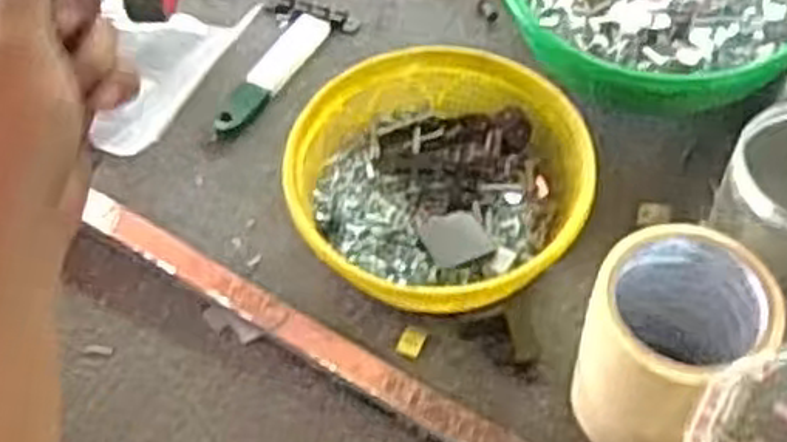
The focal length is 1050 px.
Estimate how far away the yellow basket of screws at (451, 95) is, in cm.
68.4
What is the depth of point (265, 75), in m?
0.782
